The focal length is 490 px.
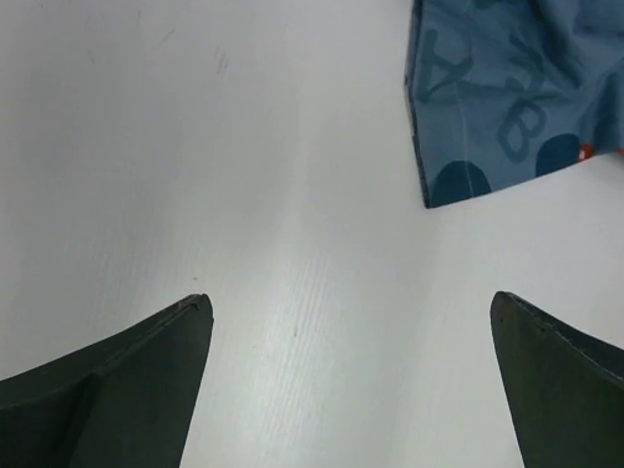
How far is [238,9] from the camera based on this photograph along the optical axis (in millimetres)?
325

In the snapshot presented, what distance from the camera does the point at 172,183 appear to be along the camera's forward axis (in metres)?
0.317

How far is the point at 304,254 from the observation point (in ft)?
1.157

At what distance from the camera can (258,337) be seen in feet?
1.136

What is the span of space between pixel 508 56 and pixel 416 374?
0.923ft

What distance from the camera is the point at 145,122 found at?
1.015 ft

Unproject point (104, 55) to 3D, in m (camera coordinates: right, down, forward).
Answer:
(-0.124, -0.107, 0.299)

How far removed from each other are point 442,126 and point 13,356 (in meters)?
0.336

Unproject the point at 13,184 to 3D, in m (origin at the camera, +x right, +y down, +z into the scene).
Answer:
(-0.170, -0.028, 0.288)

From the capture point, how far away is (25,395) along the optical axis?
7.6 cm

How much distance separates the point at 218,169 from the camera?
1.073 ft

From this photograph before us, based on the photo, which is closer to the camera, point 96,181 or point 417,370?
point 96,181

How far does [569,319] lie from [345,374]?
24.9 cm

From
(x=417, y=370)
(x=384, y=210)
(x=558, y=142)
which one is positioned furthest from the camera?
(x=558, y=142)

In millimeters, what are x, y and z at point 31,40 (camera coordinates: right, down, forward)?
(-158, -110, 286)

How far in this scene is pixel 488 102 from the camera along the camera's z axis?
15.88 inches

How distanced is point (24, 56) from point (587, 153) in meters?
0.463

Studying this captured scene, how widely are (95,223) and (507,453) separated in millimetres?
412

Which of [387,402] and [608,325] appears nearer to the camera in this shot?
[387,402]

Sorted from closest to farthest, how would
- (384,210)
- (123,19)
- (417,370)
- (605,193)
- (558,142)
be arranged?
1. (123,19)
2. (384,210)
3. (417,370)
4. (558,142)
5. (605,193)

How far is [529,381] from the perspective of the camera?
112mm

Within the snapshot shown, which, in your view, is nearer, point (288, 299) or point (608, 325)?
point (288, 299)

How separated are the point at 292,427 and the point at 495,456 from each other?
0.214m
